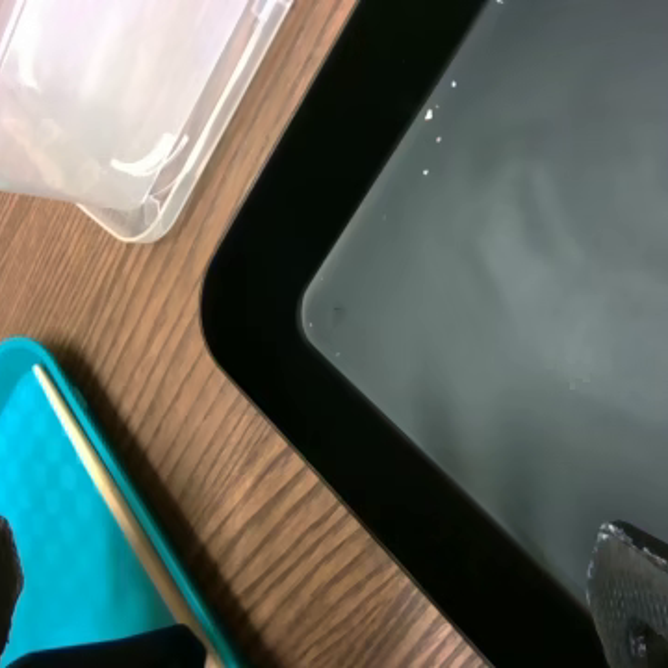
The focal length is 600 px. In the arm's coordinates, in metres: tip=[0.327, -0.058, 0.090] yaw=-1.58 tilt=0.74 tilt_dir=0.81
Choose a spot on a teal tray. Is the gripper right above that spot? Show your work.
Teal tray: pixel (6, 472)
Where the gripper would land: (489, 465)
Error right in the image ≈ -0.262 m
Error up in the image ≈ -0.031 m
Image right, in the arm's axes = (cos(yaw), sin(yaw)) = (cos(-1.58), sin(-1.58)) = (-0.009, -1.000)
Image up, in the arm's axes = (-sin(yaw), cos(yaw)) = (1.000, -0.009)
Move = error right × image right + error up × image up = -0.262 × (-0.009, -1.000) + (-0.031) × (1.000, -0.009) = (-0.029, 0.262) m
New position = tip + move = (0.327, -0.058) + (-0.029, 0.262) = (0.298, 0.204) m
Length of the move = √((-0.029)² + 0.262²) = 0.264 m
Lined up (within 0.02 m)? 0.264 ≥ 0.02, so no
